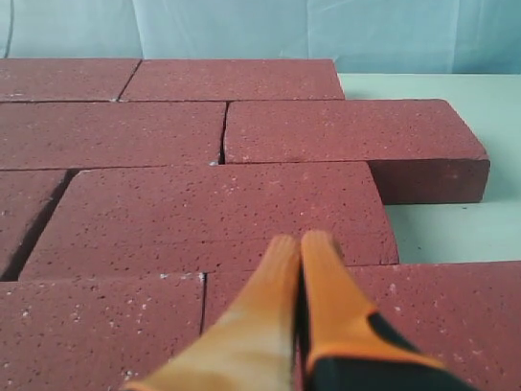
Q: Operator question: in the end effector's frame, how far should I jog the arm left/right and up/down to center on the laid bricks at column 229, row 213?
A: Left: 51 mm, then down: 93 mm.
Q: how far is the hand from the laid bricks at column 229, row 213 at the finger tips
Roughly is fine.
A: 225 mm.
